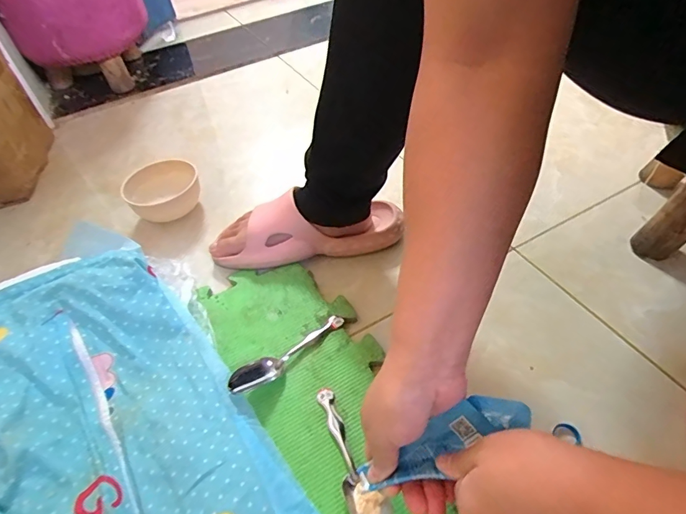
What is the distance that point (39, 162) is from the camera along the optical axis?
0.772 m

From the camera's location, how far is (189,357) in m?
0.441

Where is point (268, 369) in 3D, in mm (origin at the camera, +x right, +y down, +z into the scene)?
(-78, 118, 446)

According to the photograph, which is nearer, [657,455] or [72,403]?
[657,455]

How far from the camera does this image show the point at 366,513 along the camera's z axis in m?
0.344

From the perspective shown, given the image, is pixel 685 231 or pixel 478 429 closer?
pixel 478 429

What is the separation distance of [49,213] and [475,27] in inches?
28.45

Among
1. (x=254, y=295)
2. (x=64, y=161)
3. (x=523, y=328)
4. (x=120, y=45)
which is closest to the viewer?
(x=523, y=328)

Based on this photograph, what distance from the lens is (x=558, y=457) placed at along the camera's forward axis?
0.218m

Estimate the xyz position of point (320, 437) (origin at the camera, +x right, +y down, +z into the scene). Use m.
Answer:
(-0.021, 0.172, 0.404)

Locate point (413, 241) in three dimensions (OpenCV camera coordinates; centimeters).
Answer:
(4.8, -1.0, 28.8)

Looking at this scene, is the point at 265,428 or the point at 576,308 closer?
the point at 265,428

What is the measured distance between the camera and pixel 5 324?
0.443 metres

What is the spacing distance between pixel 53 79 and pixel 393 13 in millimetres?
949

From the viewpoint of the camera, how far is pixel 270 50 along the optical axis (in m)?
1.060

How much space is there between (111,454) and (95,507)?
0.041m

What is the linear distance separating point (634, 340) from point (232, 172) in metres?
0.638

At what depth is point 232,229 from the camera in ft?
1.912

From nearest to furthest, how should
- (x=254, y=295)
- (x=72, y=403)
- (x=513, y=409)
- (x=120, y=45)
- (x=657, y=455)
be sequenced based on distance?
(x=513, y=409) → (x=657, y=455) → (x=72, y=403) → (x=254, y=295) → (x=120, y=45)

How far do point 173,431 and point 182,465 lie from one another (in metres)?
0.035

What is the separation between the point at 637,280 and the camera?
505 millimetres

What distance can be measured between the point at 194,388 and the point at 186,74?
87.1cm

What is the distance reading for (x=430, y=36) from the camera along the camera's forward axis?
0.271 metres
